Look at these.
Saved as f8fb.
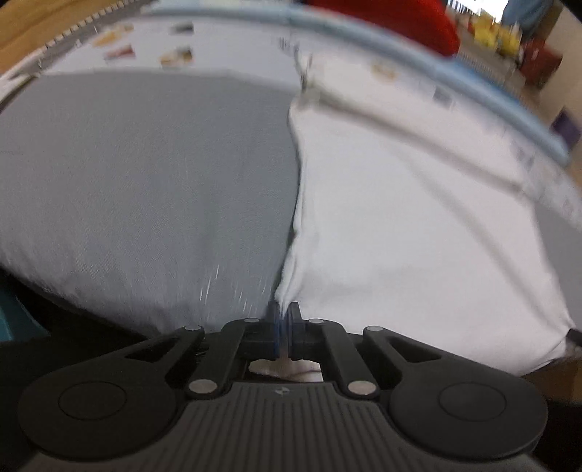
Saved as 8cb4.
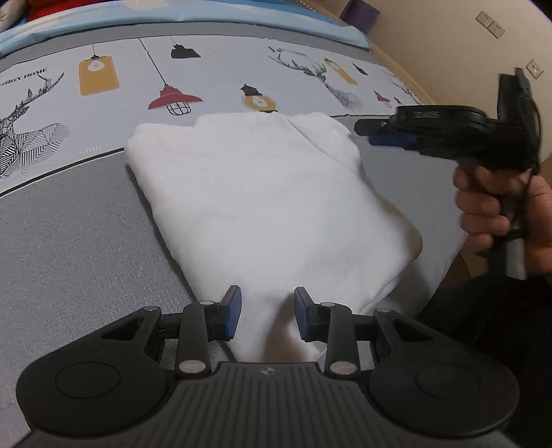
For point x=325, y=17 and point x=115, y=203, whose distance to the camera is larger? point x=325, y=17
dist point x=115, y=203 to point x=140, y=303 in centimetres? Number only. 9.7
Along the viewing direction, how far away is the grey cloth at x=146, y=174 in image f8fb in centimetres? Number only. 23.3
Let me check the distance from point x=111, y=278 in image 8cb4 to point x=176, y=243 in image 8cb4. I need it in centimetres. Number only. 6.8
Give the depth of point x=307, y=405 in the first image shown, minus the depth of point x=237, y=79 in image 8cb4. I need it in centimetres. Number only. -33.9
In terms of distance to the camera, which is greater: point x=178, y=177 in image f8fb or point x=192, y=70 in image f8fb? point x=192, y=70 in image f8fb
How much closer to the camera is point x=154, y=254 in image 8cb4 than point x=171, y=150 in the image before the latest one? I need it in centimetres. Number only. 4.4
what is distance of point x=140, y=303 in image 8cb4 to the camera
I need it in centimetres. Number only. 18.7
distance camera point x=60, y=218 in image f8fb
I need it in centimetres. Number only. 18.9
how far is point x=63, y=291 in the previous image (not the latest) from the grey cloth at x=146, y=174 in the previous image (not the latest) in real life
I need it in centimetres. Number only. 13.4
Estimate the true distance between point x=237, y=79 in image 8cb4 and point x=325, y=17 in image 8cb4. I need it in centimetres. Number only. 123.6
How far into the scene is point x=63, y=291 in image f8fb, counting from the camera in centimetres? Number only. 16.3
